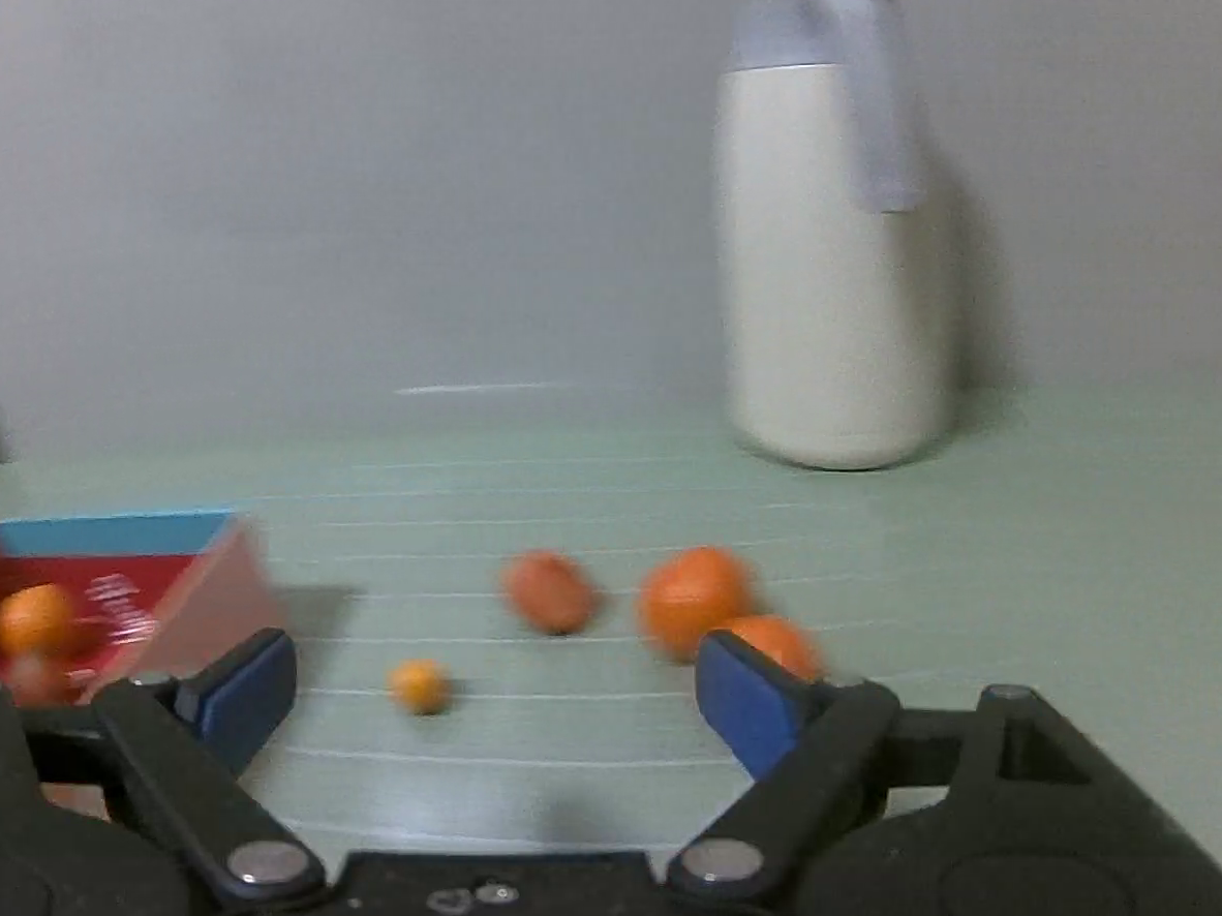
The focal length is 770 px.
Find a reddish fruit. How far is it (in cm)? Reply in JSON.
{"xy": [551, 590], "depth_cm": 29.1}
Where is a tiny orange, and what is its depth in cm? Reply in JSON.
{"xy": [420, 685], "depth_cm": 25.7}
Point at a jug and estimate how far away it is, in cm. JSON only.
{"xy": [828, 223], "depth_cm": 32.9}
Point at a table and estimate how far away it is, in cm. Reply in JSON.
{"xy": [1087, 544], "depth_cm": 27.1}
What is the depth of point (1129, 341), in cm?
41.6
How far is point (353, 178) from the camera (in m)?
0.51
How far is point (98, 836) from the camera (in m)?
0.06
